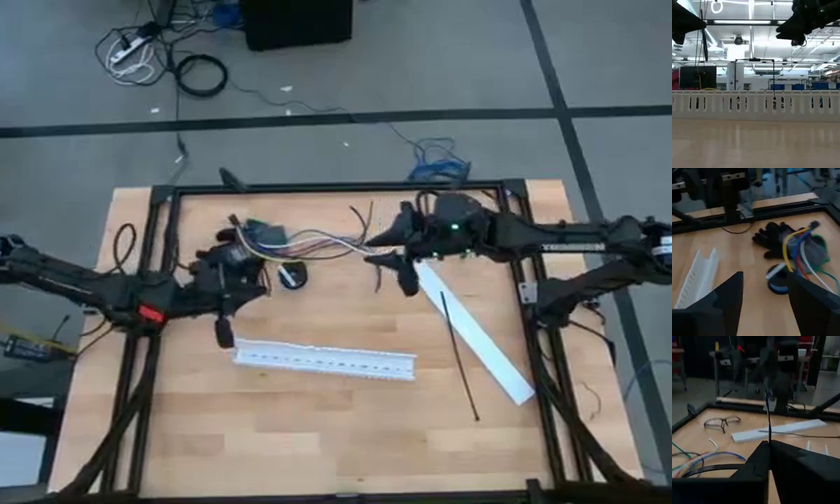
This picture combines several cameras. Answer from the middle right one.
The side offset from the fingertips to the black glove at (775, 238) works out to six centimetres to the right.
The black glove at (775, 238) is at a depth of forty-seven centimetres.
